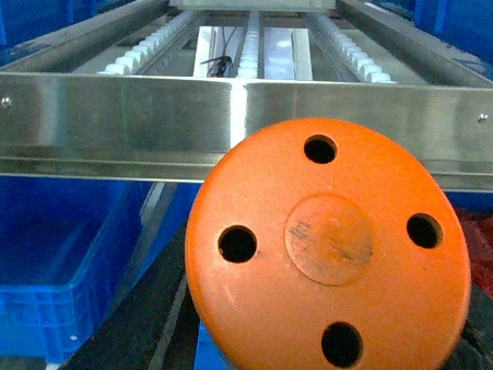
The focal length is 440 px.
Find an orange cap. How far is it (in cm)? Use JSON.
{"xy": [327, 245], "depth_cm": 6.5}
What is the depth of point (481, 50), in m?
0.542
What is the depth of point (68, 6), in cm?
68.6
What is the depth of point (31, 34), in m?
0.576
